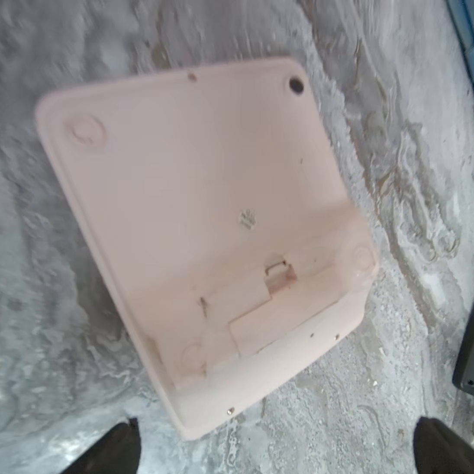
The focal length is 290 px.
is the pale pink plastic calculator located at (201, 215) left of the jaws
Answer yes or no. Yes
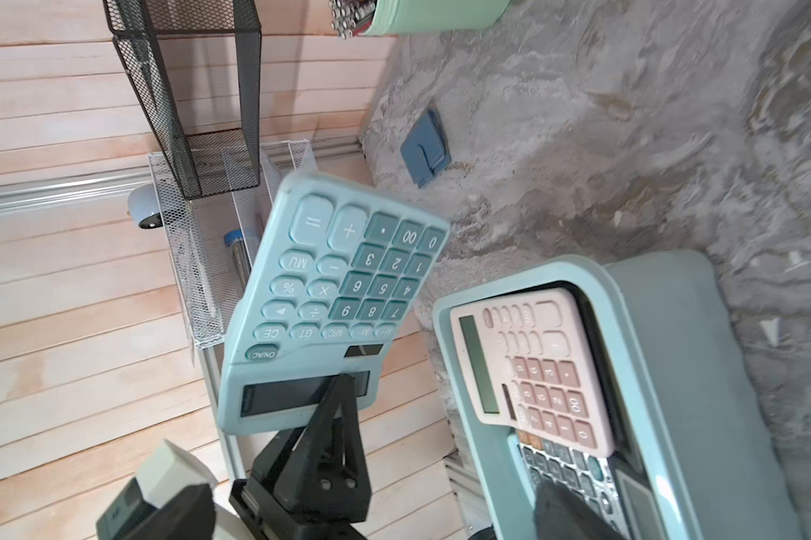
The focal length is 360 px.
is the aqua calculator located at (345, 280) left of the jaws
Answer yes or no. Yes
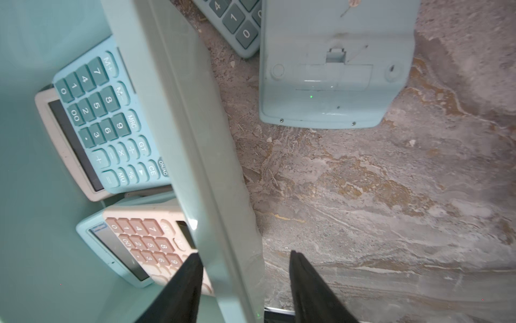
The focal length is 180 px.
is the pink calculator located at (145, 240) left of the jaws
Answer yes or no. Yes
